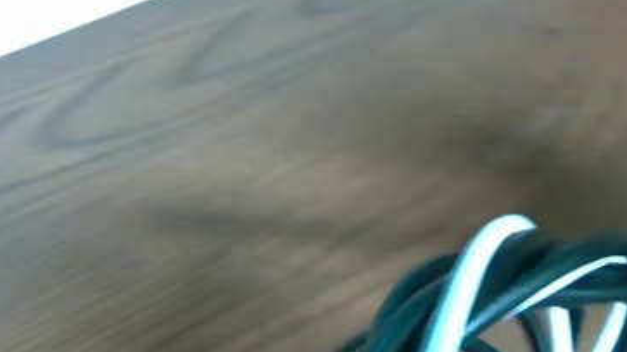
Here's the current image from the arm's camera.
Q: If I'm looking through this camera, how far away is the surface at (142, 263)?
A: 35.4cm
Q: Could you figure out which of the surface at (104, 183) and the surface at (19, 7) is farther away?
A: The surface at (19, 7)
Q: I need the actual distance from the surface at (563, 0) to the surface at (334, 304), not the on-screen one.
A: 38.1cm
Q: Check if the surface at (232, 297) is closer to camera than the surface at (563, 0).
A: Yes
Q: Which lies at a shorter distance from the camera: the surface at (334, 304) or the surface at (344, 23)?
A: The surface at (334, 304)
